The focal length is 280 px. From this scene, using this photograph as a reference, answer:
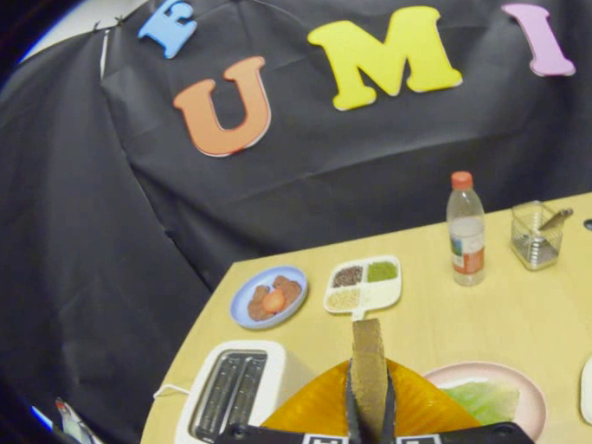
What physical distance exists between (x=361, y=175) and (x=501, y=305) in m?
0.541

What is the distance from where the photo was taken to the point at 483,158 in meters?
0.633

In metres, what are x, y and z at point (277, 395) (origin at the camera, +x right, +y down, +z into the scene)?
(-0.033, 0.188, 0.220)

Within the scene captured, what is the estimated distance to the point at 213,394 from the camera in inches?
9.79

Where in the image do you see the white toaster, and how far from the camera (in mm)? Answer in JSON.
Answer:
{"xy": [232, 393], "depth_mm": 242}

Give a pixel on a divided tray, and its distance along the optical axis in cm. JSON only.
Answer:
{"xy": [363, 285], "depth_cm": 54.4}

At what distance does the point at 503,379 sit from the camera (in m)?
0.222

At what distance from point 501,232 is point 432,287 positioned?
24.2cm

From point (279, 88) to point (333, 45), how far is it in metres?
0.206

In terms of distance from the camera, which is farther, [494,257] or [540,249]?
[494,257]

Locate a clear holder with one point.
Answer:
[537,234]

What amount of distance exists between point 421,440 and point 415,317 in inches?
16.99

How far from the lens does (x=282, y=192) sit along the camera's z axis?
0.842 meters

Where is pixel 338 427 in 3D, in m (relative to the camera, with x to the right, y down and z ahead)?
(0.008, 0.081, 0.071)

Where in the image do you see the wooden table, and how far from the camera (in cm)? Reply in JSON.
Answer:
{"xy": [552, 311], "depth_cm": 27.8}

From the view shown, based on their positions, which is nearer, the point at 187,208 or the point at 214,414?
the point at 214,414

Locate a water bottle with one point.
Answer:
(466, 233)

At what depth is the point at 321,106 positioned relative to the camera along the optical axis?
2.328 ft

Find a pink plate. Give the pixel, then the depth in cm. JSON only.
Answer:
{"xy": [523, 397], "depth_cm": 18.1}

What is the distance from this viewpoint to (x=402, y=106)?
64.8 centimetres

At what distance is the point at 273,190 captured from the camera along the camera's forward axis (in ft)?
2.777

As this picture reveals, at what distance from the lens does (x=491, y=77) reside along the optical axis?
513mm

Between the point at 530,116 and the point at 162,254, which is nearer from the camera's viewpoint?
the point at 530,116
